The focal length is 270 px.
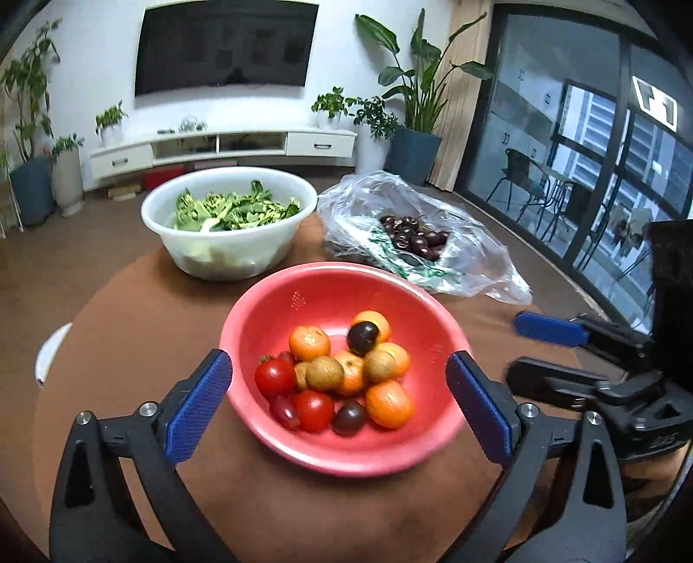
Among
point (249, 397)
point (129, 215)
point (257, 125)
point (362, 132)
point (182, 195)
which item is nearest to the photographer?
point (249, 397)

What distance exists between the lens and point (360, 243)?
0.316 meters

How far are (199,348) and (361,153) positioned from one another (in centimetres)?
218.4

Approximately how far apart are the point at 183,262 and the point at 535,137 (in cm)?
375.5

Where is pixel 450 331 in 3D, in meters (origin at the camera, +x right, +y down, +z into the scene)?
(0.099, 0.047, 0.219)

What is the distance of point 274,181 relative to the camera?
0.406 m

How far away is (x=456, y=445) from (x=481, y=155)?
2.931 m

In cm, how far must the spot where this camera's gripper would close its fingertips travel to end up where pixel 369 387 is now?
10.1

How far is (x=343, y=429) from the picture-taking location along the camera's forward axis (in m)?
0.179

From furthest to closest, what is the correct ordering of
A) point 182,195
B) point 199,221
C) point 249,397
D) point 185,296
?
point 182,195 → point 199,221 → point 185,296 → point 249,397

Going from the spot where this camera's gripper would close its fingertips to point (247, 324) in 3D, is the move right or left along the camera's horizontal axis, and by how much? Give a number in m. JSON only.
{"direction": "left", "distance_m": 0.071}

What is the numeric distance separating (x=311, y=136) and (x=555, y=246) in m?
2.262

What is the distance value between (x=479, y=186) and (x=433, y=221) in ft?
8.971

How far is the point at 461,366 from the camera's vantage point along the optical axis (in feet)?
0.320

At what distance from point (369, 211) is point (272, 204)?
14.2 cm

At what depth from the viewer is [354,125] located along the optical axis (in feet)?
6.329

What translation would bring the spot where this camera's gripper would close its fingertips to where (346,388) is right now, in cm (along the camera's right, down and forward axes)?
(0.7, 5.3, 7.1)

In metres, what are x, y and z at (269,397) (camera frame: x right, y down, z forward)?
(-0.051, 0.089, 0.181)

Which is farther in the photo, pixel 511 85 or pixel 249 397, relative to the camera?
pixel 511 85

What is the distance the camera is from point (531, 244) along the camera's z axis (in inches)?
74.36

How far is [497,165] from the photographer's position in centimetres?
236.9

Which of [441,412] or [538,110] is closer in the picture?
[441,412]

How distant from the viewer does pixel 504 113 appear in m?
2.077

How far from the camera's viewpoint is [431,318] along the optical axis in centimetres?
23.9

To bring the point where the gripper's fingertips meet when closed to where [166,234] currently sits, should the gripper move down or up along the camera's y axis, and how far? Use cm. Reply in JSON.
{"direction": "up", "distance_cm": 7.9}

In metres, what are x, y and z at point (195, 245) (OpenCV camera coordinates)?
(-0.147, -0.034, 0.248)
